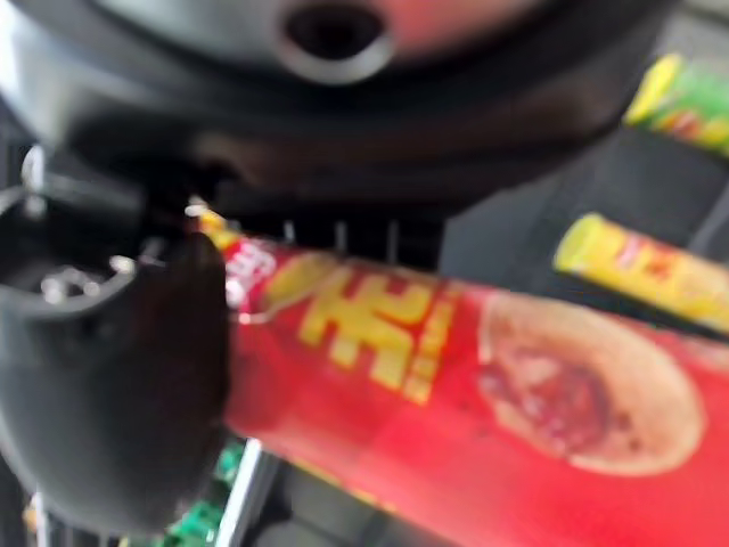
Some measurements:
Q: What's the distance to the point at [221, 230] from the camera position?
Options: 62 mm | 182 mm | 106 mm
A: 106 mm
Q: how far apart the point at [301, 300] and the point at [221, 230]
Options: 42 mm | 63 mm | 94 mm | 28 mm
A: 42 mm
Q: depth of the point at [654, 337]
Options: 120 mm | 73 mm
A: 73 mm
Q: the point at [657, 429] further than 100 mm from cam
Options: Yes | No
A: No
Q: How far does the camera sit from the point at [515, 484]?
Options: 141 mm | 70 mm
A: 70 mm
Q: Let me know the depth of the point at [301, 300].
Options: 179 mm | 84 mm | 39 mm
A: 84 mm
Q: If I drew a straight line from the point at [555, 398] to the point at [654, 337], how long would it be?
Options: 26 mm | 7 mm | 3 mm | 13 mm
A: 26 mm
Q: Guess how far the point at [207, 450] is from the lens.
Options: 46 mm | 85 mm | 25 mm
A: 85 mm
